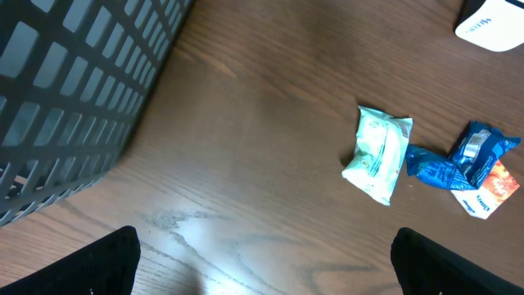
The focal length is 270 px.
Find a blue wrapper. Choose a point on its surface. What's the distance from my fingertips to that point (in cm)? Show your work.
Where the fingertips would meet: pixel (260, 242), depth ≈ 9.5 cm
Blue wrapper: pixel (485, 144), depth ≈ 35.6 cm
Ahead = object depth - fingertip depth = 35.6 - 9.5 = 26.1 cm
Right of the fingertips ≈ 30.1 cm
Down from the fingertips ≈ -3.9 cm
Straight-line distance = √(ahead² + right² + down²) = √(26.1² + 30.1² + (-3.9)²) = 40.0 cm
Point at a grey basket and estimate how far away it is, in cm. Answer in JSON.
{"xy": [84, 47], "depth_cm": 17.6}
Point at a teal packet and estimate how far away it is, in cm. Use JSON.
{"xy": [372, 170], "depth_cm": 34.4}
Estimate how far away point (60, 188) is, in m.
0.225
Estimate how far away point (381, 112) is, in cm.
37.6
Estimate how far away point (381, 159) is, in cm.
34.4
